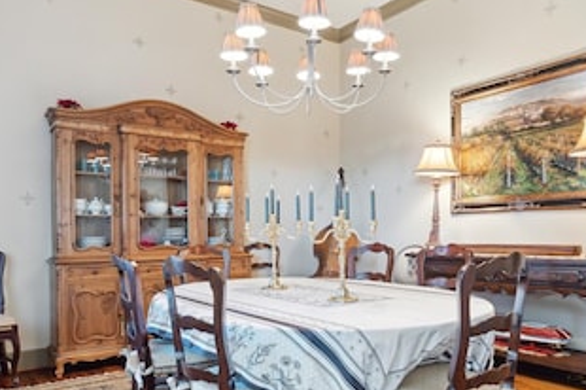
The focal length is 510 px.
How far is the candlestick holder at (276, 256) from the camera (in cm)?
249.6
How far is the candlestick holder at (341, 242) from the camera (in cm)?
211.4
